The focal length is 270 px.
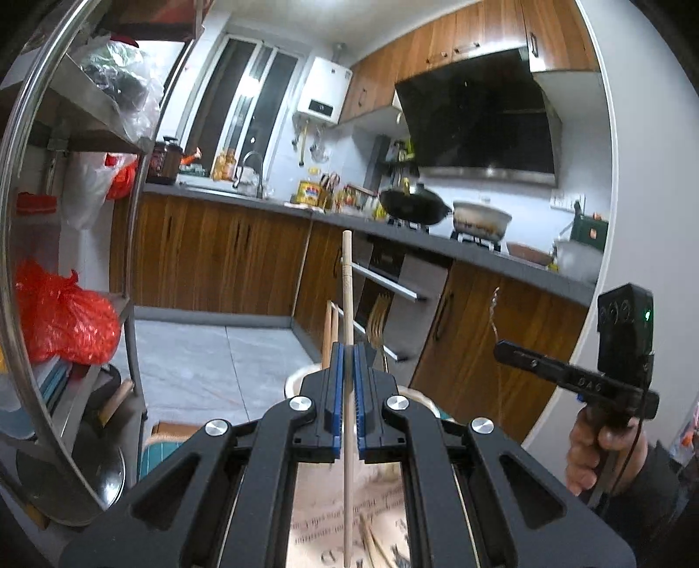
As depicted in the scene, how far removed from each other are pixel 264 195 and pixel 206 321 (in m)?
0.99

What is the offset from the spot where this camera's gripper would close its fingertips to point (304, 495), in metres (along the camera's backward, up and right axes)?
(-0.045, -0.143, -0.035)

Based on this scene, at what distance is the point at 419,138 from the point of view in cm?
137.7

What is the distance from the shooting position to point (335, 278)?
4.234 ft

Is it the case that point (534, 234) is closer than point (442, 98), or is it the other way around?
point (534, 234)

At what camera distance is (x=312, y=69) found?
157.5 cm

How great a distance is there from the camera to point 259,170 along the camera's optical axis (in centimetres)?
185.9

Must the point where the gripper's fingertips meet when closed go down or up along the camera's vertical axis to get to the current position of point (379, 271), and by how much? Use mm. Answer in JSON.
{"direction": "up", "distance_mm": 88}

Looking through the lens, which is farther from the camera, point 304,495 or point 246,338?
point 246,338

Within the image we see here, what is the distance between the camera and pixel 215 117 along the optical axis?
1635 millimetres

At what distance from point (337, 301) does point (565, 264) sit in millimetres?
969

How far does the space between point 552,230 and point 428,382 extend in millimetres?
837

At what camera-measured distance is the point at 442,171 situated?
139.8 cm

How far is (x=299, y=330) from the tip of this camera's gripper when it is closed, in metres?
1.55

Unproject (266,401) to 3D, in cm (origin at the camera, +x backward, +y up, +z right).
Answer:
(-103.3, -48.9, -33.9)

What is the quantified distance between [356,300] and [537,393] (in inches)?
31.01

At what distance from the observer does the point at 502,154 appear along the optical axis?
990mm

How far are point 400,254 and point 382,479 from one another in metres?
0.78

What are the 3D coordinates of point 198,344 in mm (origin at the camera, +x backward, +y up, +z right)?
(-1261, -314, -792)

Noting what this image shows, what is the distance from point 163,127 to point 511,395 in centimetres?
224.5

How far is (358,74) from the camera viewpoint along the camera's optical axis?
5.426ft

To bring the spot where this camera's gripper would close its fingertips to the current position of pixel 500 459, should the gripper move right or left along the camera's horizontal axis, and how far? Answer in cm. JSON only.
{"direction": "right", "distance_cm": 4.3}

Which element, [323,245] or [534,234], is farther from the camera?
[323,245]

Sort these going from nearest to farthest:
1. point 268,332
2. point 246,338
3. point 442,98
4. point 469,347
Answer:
point 469,347
point 442,98
point 246,338
point 268,332

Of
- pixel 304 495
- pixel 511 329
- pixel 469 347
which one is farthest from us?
pixel 469 347

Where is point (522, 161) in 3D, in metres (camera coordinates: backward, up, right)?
(-0.916, 0.557, 0.787)

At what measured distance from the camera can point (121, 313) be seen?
0.49 metres
